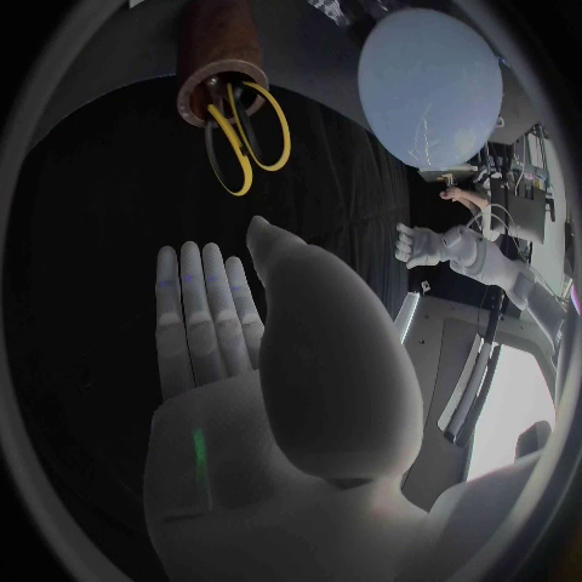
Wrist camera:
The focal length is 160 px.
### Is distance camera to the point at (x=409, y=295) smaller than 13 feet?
Yes

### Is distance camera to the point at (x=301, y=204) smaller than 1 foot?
No

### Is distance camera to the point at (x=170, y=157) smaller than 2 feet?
Yes

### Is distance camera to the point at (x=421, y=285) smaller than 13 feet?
Yes

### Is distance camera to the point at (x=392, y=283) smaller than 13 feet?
Yes

